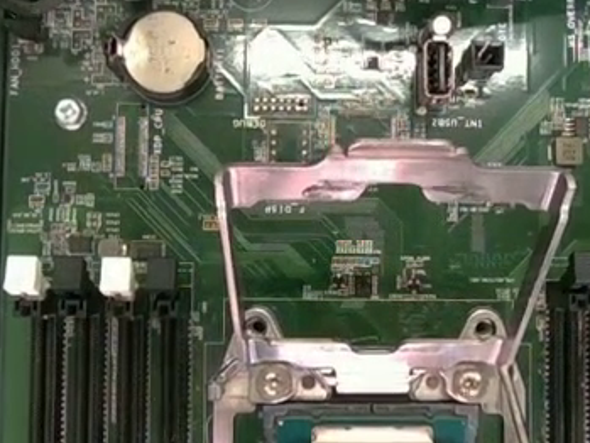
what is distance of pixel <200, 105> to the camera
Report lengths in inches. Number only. 6.6
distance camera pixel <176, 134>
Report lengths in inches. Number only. 6.6
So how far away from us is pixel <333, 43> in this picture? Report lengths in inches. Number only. 6.7
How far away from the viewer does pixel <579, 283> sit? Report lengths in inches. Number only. 5.7
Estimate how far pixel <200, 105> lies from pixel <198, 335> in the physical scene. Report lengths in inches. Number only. 2.2
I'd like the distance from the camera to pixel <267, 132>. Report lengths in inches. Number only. 6.6
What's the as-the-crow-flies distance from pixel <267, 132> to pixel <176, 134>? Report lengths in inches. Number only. 0.9
